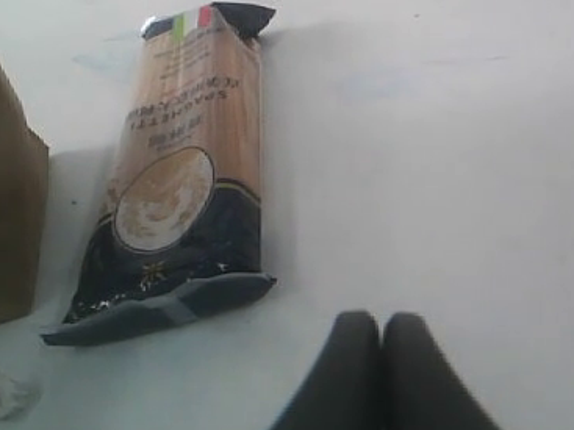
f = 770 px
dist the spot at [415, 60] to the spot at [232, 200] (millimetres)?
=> Looks like 186 mm.
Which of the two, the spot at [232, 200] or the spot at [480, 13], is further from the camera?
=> The spot at [480, 13] lies farther out.
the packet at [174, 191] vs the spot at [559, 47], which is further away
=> The spot at [559, 47] sits farther back.
